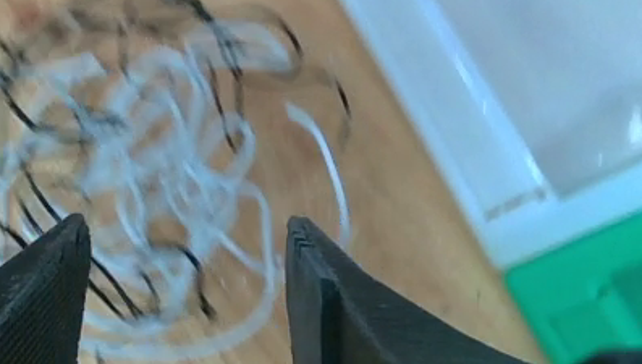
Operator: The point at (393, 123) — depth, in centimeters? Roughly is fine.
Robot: 26
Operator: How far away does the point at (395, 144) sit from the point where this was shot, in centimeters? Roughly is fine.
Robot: 26
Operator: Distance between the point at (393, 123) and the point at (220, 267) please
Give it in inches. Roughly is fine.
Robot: 3
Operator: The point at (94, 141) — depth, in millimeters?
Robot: 258
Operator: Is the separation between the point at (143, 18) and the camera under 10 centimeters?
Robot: no
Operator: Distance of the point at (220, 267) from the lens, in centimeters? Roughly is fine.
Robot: 25
